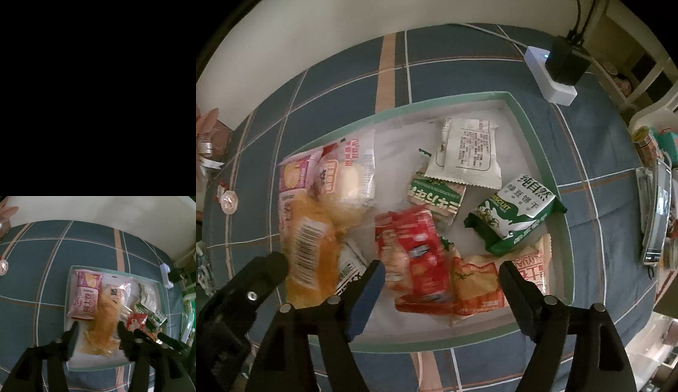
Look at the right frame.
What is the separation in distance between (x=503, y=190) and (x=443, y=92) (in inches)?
5.90

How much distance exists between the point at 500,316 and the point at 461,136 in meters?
0.18

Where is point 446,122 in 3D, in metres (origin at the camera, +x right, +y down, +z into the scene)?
(0.009, -0.092, 0.179)

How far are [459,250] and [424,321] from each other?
3.12 inches

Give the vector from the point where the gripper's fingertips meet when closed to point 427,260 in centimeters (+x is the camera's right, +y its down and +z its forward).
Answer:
(-0.9, 0.2, 0.8)

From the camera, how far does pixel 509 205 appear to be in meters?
0.14

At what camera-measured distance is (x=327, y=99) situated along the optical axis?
0.22 metres

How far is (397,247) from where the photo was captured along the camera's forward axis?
140 millimetres

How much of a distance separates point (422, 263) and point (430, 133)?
5.28 inches

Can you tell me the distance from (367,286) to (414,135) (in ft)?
0.53

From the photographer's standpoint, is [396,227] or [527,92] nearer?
[396,227]

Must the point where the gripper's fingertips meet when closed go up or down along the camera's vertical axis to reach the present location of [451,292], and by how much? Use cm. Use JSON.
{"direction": "down", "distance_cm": 2.8}

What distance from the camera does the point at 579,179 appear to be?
17.2 cm

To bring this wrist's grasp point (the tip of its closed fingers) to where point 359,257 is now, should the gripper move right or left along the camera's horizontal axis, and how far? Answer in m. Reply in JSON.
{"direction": "left", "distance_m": 0.072}

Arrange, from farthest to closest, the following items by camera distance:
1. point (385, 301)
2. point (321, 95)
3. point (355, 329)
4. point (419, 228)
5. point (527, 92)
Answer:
point (321, 95) → point (527, 92) → point (385, 301) → point (419, 228) → point (355, 329)

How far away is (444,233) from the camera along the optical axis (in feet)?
0.55

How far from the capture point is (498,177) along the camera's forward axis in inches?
6.08

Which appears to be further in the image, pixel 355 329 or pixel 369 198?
pixel 369 198

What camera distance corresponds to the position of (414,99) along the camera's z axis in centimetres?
20.1

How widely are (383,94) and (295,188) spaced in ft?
0.53

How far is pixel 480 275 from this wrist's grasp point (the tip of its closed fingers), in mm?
34

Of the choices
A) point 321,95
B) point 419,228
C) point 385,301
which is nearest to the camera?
point 419,228

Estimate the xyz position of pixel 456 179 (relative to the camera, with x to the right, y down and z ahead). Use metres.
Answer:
(0.015, -0.025, 0.156)

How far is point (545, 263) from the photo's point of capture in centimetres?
13.4

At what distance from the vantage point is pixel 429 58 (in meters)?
0.22

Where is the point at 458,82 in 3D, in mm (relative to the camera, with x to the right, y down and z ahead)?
(27, -167, 203)

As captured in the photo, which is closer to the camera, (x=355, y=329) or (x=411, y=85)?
(x=355, y=329)
